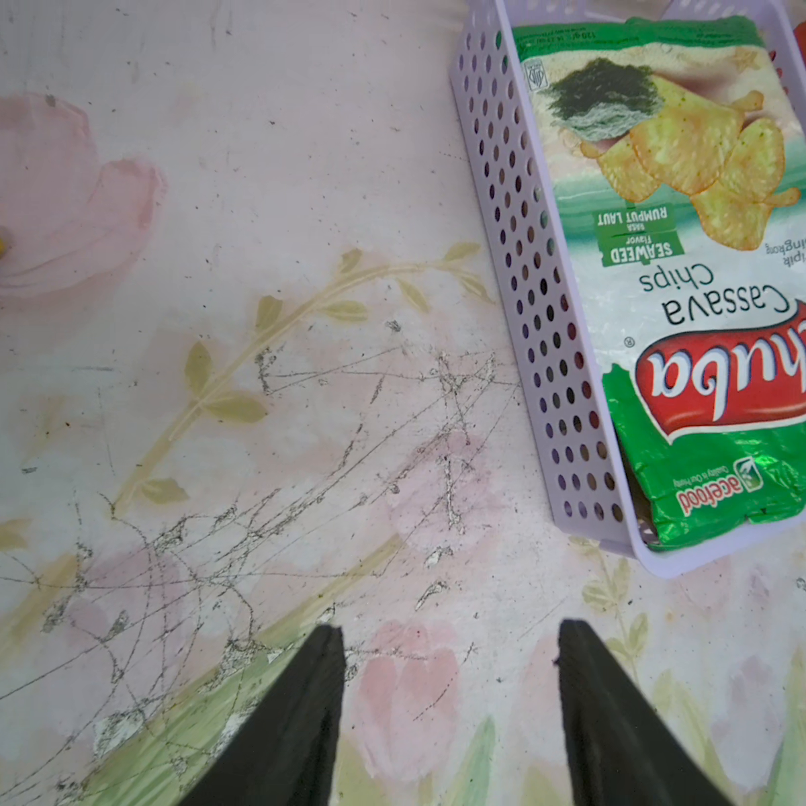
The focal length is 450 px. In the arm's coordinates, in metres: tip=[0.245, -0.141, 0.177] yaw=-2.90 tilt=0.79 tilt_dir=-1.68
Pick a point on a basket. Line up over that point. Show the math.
Basket: at (591, 505)
Spot straight below the gripper: (354, 573)
Error right in the image: about 0.117 m
Error up in the image: about 0.032 m
Image right, in the arm's axes = (cos(yaw), sin(yaw)) = (cos(-2.90), sin(-2.90)) = (-0.971, -0.239)
Image up, in the arm's axes = (-sin(yaw), cos(yaw)) = (0.239, -0.971)
Move = error right * image right + error up * image up = 0.117 * (-0.971, -0.239) + 0.032 * (0.239, -0.971) = (-0.106, -0.059) m
New position = tip + move = (0.245, -0.141) + (-0.106, -0.059) = (0.139, -0.200) m
Length of the move = sqrt((-0.106)^2 + (-0.059)^2) = 0.121 m
Already lined up (within 0.02 m)? 0.121 >= 0.02, so no
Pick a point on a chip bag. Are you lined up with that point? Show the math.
Chip bag: at (725, 323)
Spot straight below the gripper: (354, 573)
Error right in the image: about 0.185 m
Error up in the image: about 0.122 m
Image right, in the arm's axes = (cos(yaw), sin(yaw)) = (cos(-2.90), sin(-2.90)) = (-0.971, -0.239)
Image up, in the arm's axes = (-sin(yaw), cos(yaw)) = (0.239, -0.971)
Move = error right * image right + error up * image up = 0.185 * (-0.971, -0.239) + 0.122 * (0.239, -0.971) = (-0.150, -0.163) m
New position = tip + move = (0.245, -0.141) + (-0.150, -0.163) = (0.095, -0.304) m
Length of the move = sqrt((-0.150)^2 + (-0.163)^2) = 0.222 m
Lined up (within 0.02 m)? 0.222 >= 0.02, so no
